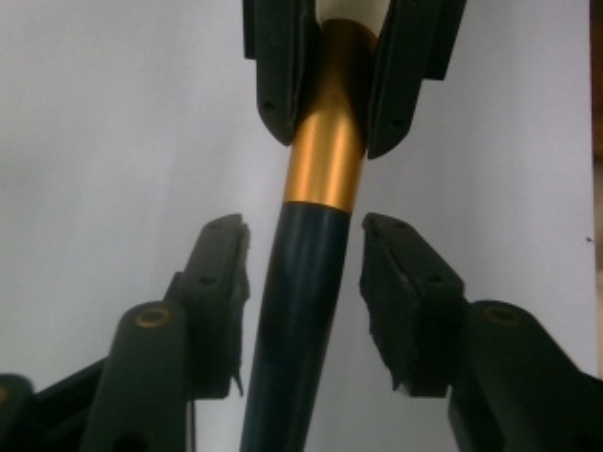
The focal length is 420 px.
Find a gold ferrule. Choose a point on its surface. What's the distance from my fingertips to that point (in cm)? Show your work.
Where the fingertips would meet: at (300, 250), depth ≈ 11.4 cm
Gold ferrule: at (330, 133), depth ≈ 9.4 cm
Forward = object depth - fingertip depth = 9.4 - 11.4 = -2.0 cm
Right of the fingertips ≈ 0.5 cm
Down from the fingertips ≈ -2.8 cm
Total distance = √(forward² + right² + down²) = √((-2.0)² + 0.5² + (-2.8)²) = 3.5 cm
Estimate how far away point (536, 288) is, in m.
0.163
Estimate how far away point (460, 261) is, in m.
0.166
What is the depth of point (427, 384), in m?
0.071
